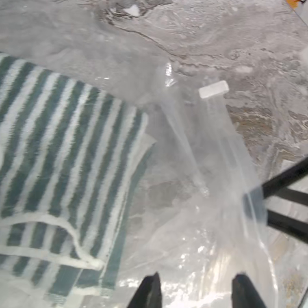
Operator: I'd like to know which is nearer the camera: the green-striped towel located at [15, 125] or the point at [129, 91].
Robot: The green-striped towel located at [15, 125], it seems.
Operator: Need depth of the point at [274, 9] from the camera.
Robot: Around 45.4 centimeters.
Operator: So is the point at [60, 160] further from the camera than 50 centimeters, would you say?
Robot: No.
